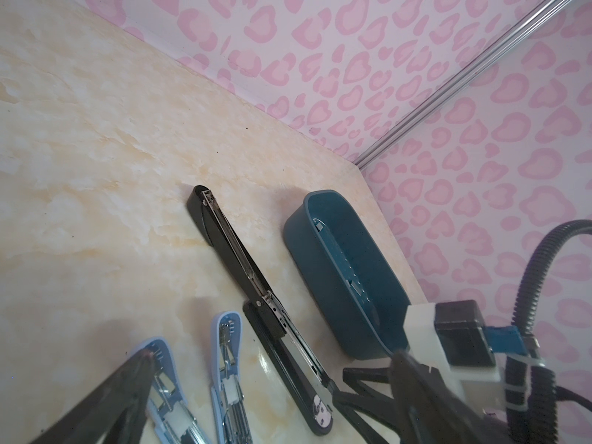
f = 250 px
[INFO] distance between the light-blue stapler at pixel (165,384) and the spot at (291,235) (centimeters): 23.8
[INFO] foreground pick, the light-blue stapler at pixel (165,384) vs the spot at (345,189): light-blue stapler at pixel (165,384)
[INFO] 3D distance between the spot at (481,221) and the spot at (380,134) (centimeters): 37.3
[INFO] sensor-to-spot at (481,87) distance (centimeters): 74.7
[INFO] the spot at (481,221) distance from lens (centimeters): 71.5
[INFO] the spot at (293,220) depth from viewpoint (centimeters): 37.4
